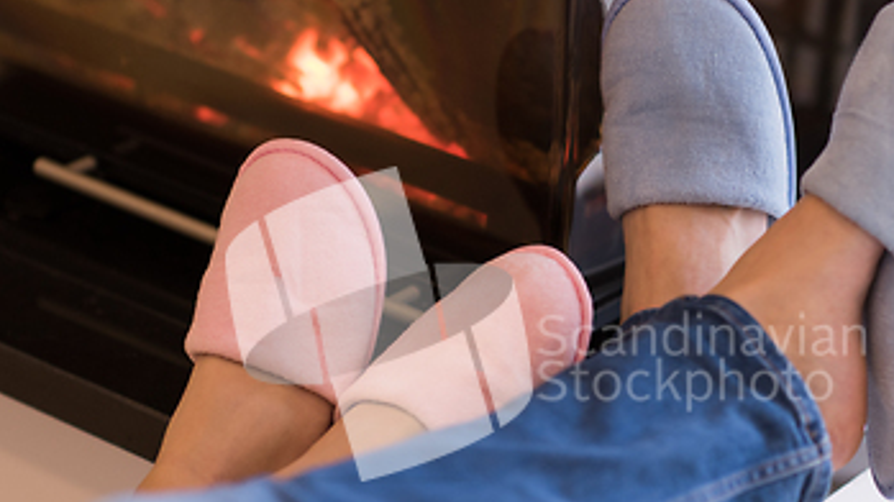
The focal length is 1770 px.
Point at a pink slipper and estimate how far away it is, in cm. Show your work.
Pixel: (293, 272)
Endpoints: (288, 380), (300, 142)
Apparent size = sqrt((300 - 288)^2 + (380 - 142)^2) = 238 px
Actual size ≈ 13.0 cm
Depth = focal length * actual size / apparent size = 1770 * 13.0 / 238 = 96.7 cm
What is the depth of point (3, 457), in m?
1.124
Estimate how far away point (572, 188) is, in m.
1.059
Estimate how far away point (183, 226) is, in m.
1.187
